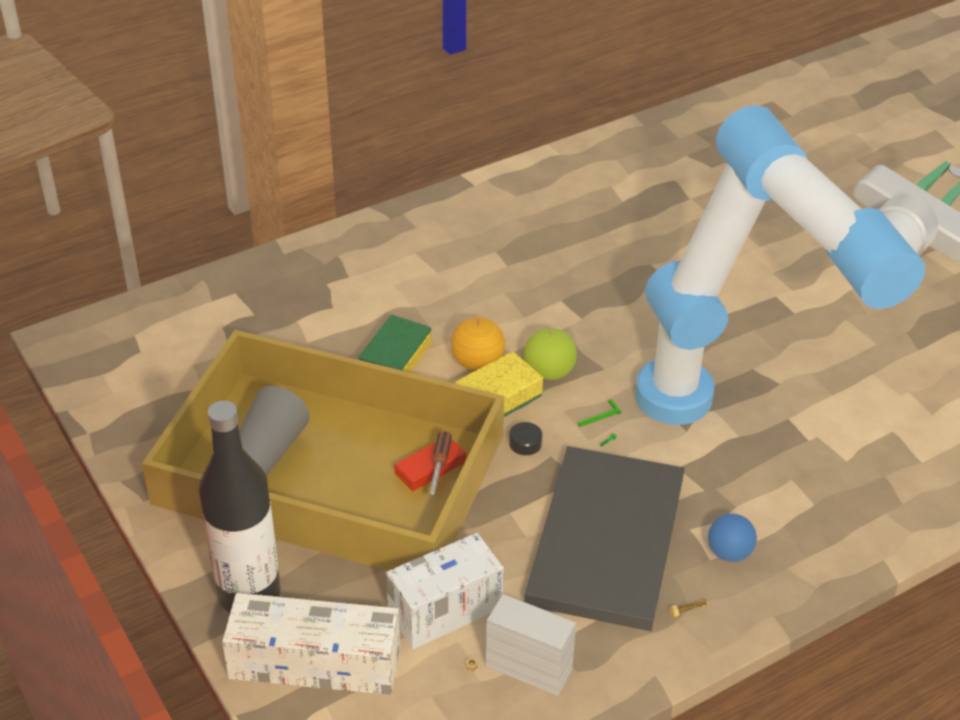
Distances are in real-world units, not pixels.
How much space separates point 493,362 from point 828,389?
0.46 m

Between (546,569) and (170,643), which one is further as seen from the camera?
(170,643)

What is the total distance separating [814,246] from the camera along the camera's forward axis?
7.583ft

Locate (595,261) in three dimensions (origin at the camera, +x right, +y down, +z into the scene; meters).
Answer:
(0.172, -0.147, 2.280)

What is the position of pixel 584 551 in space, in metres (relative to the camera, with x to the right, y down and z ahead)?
(0.126, 0.230, 1.841)

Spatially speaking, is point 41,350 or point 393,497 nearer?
point 393,497

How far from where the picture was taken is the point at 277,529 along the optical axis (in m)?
1.86

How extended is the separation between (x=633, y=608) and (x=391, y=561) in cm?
29.3

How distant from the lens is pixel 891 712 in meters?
2.54

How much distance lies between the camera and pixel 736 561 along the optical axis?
6.037 feet

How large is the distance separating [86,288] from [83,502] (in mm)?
626

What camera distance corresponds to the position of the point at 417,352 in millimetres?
2097

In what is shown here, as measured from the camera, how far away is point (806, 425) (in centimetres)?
203.2

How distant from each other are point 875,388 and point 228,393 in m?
0.88

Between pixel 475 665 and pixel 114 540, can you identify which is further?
pixel 114 540

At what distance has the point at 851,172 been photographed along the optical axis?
2451 mm

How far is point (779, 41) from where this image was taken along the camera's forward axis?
13.379 ft
